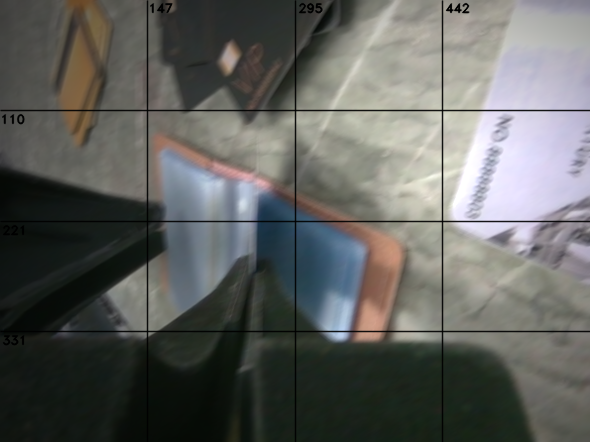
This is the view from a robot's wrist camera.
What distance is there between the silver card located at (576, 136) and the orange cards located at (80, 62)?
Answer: 30.4 centimetres
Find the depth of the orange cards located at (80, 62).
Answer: 29.0 centimetres
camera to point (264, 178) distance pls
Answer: 18.1 centimetres
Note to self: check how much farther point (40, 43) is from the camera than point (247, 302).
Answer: 26.8 centimetres
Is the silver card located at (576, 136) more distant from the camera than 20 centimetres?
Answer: No
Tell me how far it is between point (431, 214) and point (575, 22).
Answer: 5.9 centimetres
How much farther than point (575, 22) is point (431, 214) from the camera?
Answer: 4.5 centimetres
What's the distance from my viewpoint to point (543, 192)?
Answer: 9.4 centimetres
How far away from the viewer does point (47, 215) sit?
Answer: 19.1 centimetres
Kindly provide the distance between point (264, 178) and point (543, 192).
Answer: 11.0 centimetres
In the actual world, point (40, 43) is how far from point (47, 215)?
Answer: 26.6 centimetres
